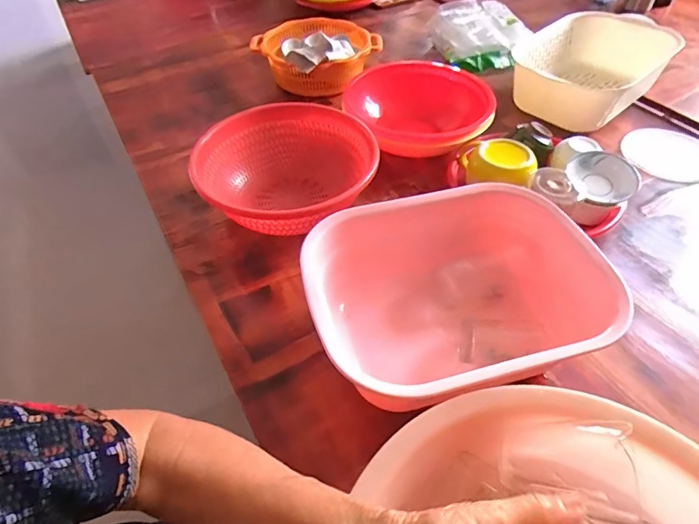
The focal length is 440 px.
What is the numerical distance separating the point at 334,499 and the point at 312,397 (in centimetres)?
21.1

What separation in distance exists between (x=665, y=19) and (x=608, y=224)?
3.012ft

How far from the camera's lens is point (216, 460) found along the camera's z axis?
294 mm

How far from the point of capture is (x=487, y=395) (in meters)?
0.372

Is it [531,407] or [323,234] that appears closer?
[531,407]

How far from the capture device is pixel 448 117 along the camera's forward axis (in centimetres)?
81.8

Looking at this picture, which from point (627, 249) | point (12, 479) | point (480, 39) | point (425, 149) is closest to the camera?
point (12, 479)

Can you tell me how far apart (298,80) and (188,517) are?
0.791m

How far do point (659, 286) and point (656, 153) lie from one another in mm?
317

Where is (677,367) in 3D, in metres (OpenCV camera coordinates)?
(0.368, 0.118, 0.501)

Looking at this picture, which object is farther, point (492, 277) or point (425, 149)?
point (425, 149)

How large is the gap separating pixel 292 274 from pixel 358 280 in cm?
10.2

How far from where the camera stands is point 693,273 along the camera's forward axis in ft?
1.984

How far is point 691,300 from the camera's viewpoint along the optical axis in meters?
0.568

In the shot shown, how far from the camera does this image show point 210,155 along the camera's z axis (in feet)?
2.160

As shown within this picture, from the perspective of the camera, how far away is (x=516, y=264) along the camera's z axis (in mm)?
548

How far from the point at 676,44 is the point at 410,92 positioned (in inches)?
18.61

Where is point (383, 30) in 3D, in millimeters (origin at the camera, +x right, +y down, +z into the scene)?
(98, -664, 1275)

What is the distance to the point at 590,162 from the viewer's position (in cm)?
64.8

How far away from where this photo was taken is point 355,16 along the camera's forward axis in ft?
4.022

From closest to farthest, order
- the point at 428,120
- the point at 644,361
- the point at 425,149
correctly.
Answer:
the point at 644,361, the point at 425,149, the point at 428,120

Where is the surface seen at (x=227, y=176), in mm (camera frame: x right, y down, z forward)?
(-186, -130, 674)

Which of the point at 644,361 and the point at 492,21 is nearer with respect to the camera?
the point at 644,361
